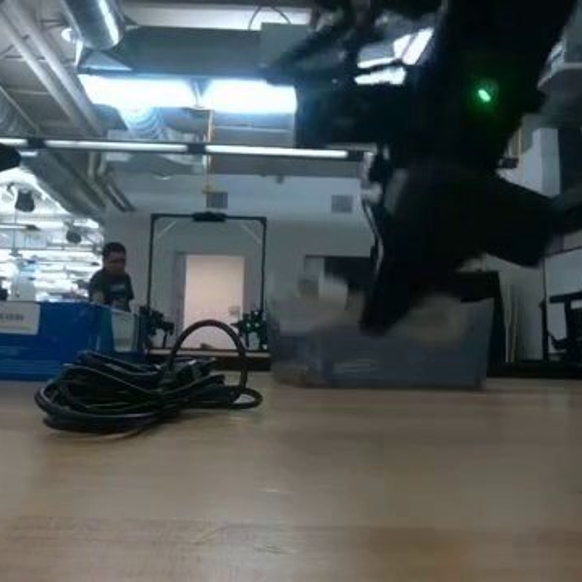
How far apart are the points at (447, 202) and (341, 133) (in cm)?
8.2
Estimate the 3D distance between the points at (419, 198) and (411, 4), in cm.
10.2
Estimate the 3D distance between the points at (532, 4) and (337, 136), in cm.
10.0
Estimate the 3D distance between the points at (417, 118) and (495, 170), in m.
0.051
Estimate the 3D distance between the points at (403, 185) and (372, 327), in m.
0.117
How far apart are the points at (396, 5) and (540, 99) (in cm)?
8.1
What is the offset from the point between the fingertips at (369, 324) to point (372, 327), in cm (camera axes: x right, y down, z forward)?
0.0, 0.1, -1.0
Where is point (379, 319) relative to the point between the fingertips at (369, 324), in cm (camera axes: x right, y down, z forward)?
0.3, -0.4, -1.4
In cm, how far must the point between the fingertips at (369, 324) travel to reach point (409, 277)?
4.3
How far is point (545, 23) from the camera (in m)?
0.237
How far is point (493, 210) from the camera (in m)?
0.198
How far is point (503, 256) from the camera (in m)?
0.202
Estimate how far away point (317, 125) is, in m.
0.261
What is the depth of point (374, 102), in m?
0.238
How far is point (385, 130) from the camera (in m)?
0.257
